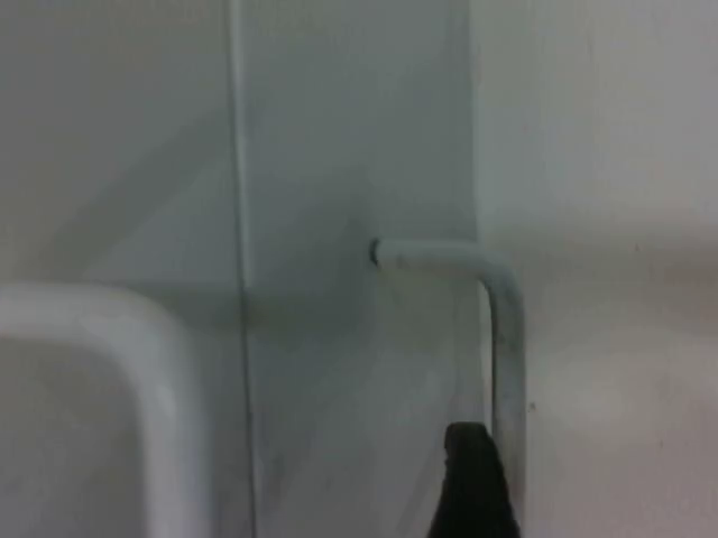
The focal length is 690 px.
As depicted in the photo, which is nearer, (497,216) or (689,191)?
(689,191)

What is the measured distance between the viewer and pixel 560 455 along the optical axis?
185 mm

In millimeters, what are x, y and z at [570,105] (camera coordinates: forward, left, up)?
(177, -53, 45)

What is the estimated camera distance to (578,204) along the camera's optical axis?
17.7 cm

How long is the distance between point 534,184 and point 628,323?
0.043 metres

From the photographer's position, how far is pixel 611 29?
0.170 metres

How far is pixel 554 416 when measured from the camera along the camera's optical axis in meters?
0.185

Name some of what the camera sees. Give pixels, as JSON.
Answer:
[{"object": "white wire handle", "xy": [499, 325]}]

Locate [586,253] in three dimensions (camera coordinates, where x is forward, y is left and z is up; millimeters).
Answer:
(177, -57, 7)

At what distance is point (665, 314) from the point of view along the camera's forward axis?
168 millimetres

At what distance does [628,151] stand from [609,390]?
60mm

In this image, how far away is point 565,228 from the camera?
0.588 feet

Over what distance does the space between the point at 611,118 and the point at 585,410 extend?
0.245 ft

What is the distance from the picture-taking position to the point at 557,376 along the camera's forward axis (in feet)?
0.602

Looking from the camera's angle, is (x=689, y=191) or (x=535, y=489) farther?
(x=535, y=489)

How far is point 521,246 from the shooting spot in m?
0.186

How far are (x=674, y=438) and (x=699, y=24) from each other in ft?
0.321
